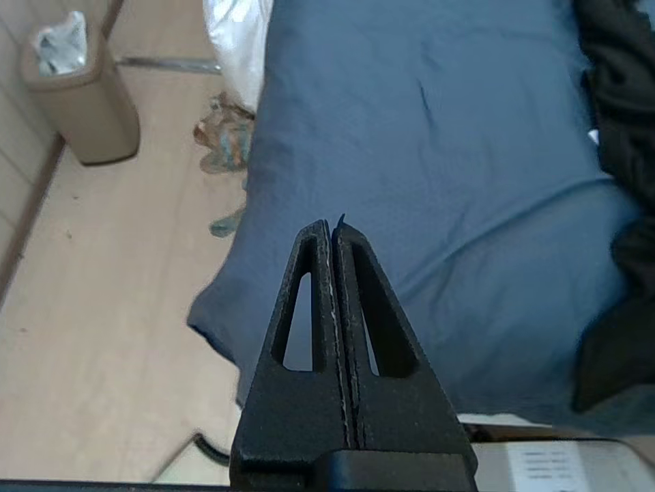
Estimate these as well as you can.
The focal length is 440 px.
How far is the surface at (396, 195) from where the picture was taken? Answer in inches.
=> It's 18 inches away.
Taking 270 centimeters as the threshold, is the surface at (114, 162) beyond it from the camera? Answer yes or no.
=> no
